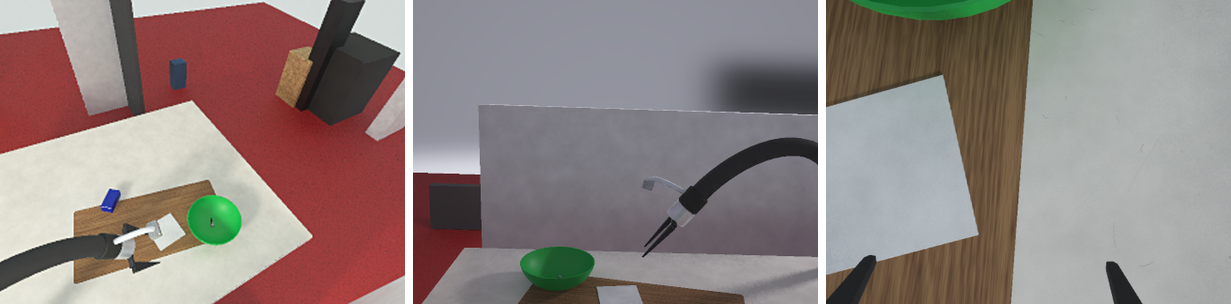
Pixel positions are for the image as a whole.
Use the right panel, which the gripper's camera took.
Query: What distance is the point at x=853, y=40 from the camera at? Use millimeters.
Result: About 291mm.
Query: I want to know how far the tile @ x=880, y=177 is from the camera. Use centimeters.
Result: About 26.4cm.
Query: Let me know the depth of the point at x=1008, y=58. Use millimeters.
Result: About 279mm.
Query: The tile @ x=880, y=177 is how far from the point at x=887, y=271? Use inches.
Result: About 2.2in.
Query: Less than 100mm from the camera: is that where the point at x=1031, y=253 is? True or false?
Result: False.
